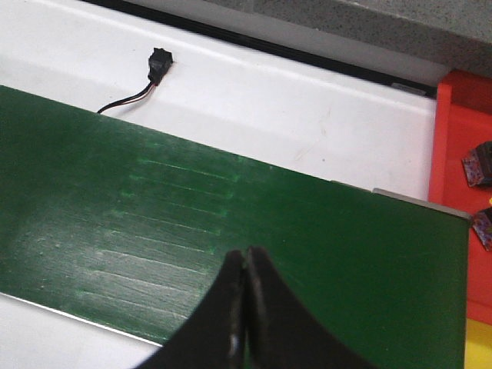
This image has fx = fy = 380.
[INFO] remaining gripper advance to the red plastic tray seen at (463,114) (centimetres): 30.6
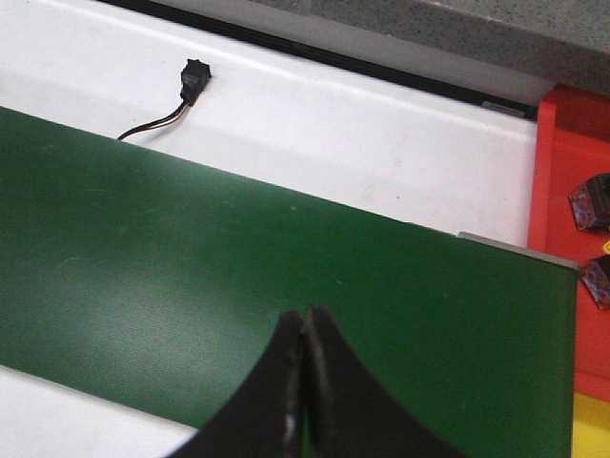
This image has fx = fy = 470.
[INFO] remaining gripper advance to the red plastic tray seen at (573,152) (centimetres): 30.5
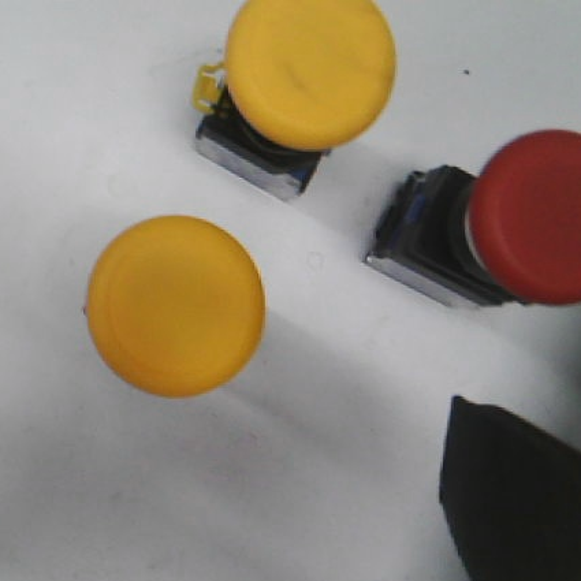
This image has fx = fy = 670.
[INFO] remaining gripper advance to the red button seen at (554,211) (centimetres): 4.8
